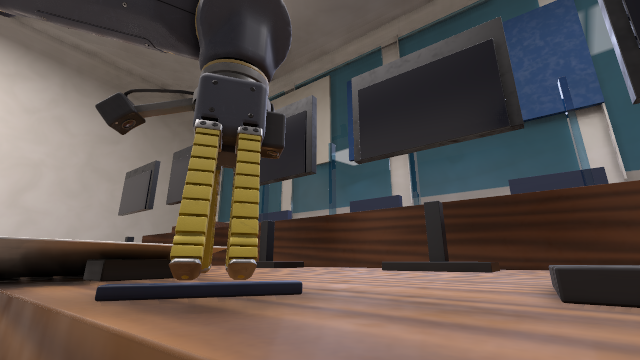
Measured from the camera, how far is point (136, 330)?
0.109 metres

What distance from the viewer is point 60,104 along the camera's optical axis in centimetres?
349.6

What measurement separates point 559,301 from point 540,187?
1889 mm

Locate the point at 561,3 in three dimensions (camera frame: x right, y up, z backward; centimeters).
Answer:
(191.2, 139.8, -226.9)

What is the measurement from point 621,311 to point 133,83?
522.4 centimetres

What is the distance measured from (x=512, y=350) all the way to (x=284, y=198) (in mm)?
3660

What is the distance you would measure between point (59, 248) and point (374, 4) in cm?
351.2

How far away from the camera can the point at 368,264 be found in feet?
3.915

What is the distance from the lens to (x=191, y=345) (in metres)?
0.090

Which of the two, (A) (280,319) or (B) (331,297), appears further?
(B) (331,297)

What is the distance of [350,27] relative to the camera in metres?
3.405

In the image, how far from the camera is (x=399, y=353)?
8.2 centimetres

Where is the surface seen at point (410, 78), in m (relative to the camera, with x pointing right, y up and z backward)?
(0.313, 0.351, -0.991)

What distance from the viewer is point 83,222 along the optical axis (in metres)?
3.491

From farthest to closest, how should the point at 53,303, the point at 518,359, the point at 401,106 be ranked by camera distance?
the point at 401,106 > the point at 53,303 > the point at 518,359

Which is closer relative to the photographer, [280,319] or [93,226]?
[280,319]

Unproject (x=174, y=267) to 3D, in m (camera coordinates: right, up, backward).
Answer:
(-0.077, -0.046, -0.152)

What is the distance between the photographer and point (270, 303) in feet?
0.589

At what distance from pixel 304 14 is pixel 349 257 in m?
2.972

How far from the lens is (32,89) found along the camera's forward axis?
3311mm

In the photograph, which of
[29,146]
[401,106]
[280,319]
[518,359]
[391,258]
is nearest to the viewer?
[518,359]

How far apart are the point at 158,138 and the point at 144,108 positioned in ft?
15.705

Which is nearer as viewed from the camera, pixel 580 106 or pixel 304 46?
pixel 580 106
